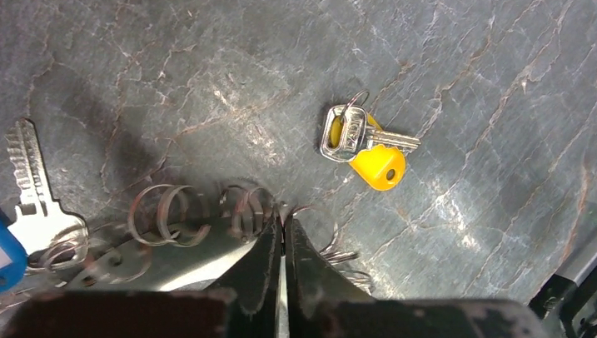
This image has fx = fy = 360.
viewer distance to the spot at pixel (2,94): 11cm
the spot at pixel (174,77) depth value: 13cm
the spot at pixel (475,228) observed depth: 22cm
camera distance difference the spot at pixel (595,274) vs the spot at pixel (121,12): 17cm
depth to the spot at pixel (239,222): 15cm
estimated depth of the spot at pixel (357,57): 16cm
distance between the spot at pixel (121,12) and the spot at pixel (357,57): 9cm
